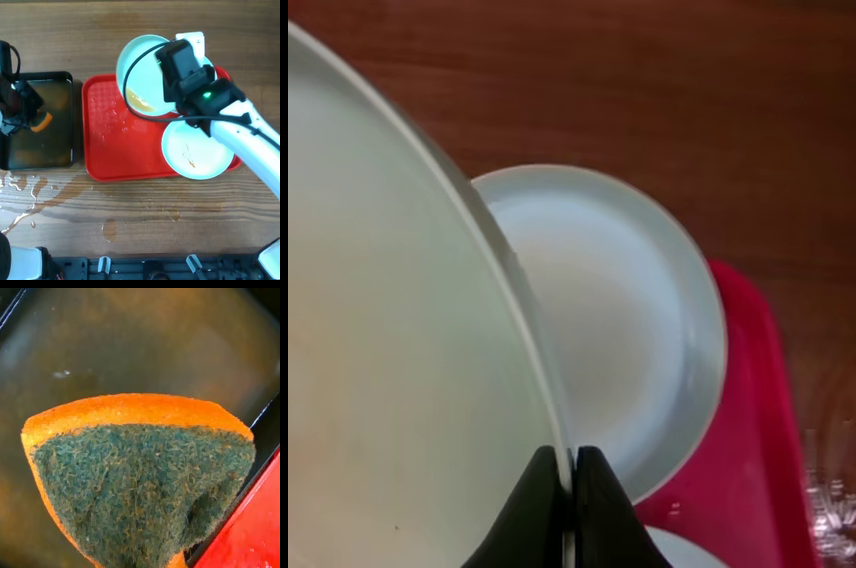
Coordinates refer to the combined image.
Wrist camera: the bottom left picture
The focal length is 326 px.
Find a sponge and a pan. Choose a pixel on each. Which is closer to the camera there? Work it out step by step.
Sponge: pixel (138, 478), depth ~ 7.6 cm
Pan: pixel (98, 357), depth ~ 21.5 cm
Depths: 7.6 < 21.5
Closer to the camera: sponge
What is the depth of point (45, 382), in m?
0.21
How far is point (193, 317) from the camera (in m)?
0.22
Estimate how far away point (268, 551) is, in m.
0.28
